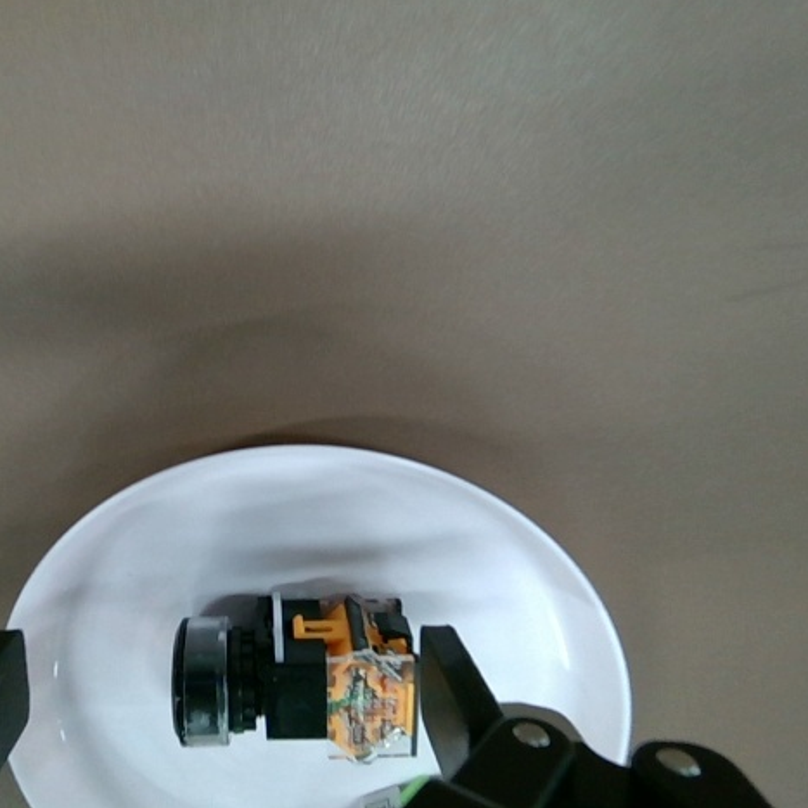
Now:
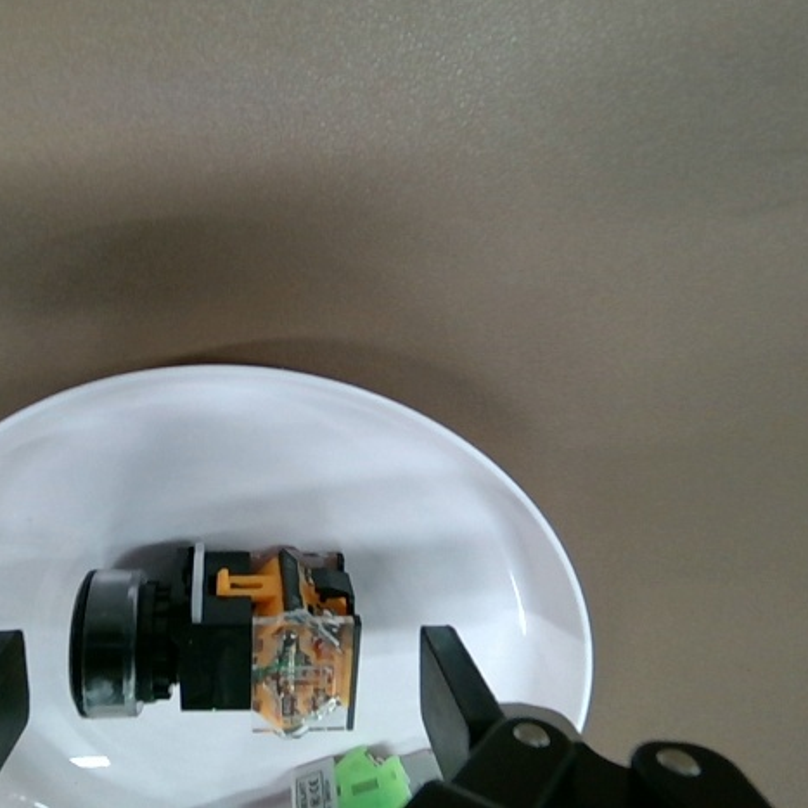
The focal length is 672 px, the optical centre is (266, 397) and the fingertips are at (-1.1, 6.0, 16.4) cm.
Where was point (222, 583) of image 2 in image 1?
[298, 628]
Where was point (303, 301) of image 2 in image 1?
[357, 385]
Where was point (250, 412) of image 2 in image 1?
[315, 480]
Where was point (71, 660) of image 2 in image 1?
[174, 696]
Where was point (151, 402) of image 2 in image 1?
[230, 474]
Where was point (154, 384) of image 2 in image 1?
[232, 461]
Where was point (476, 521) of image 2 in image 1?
[517, 567]
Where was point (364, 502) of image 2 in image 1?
[417, 553]
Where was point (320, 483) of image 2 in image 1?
[379, 537]
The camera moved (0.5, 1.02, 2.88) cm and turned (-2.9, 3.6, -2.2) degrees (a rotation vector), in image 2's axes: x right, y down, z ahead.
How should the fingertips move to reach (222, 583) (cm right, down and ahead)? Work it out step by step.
In image 1: (298, 628)
Lens distortion: small
Without the rotation = (298, 628) rotated by (2.9, -3.6, 2.2) degrees = (247, 591)
Shift in x = 247 - 222 = 25 px
Pixels from centre = 247 - 266 = -19 px
Depth = (focal length * move right - pixels from centre * move ahead) / shift = (672 * 0.5 - (-19) * 2.88) / 25 = (336 - (-54.72)) / 25 = 390.72 / 25 = 15.6 cm
Right of the camera = (x - centre x) * depth / focal length = (222 - 266) * 15.6 / 672 = -1.0 cm
Down from the camera = (y - centre y) * depth / focal length = (583 - 397) * 15.6 / 672 = 4.3 cm
From the fingertips = (right, down, depth) - fingertips = (-1.0, 4.3, 15.6) - (-1.1, 6.0, 16.4) = (0.1, -1.7, -0.8) cm
If I closed now, would that point be between the fingertips? maybe
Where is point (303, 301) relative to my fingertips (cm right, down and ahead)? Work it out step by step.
In image 1: (357, 385)
Lens distortion: small
Without the rotation = (357, 385) rotated by (2.9, -3.6, 2.2) degrees = (315, 354)
Shift in y = 354 - 301 = 53 px
Pixels from centre = 354 - 397 = -43 px
Depth = (focal length * move down - pixels from centre * move ahead) / shift = (672 * 1.02 - (-43) * 2.88) / 53 = (685.44 - (-123.84)) / 53 = 809.28 / 53 = 15.3 cm
Right of the camera = (x - centre x) * depth / focal length = (303 - 266) * 15.3 / 672 = 0.8 cm
Down from the camera = (y - centre y) * depth / focal length = (301 - 397) * 15.3 / 672 = -2.2 cm
From the fingertips = (right, down, depth) - fingertips = (0.8, -2.2, 15.3) - (-1.1, 6.0, 16.4) = (1.9, -8.2, -1.1) cm
If I closed now, would that point be between the fingertips? no
